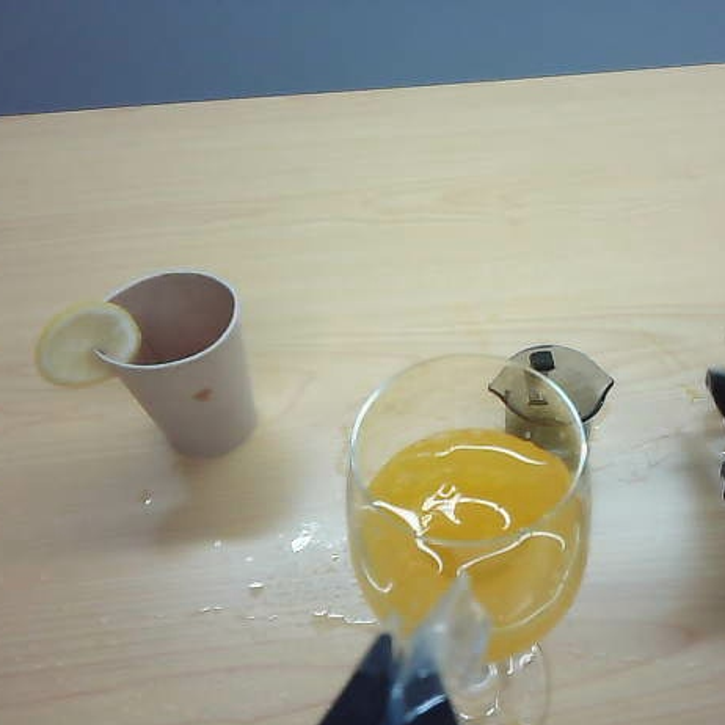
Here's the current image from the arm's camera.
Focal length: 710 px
Measured across, the lemon slice comes to 5.0 centimeters.
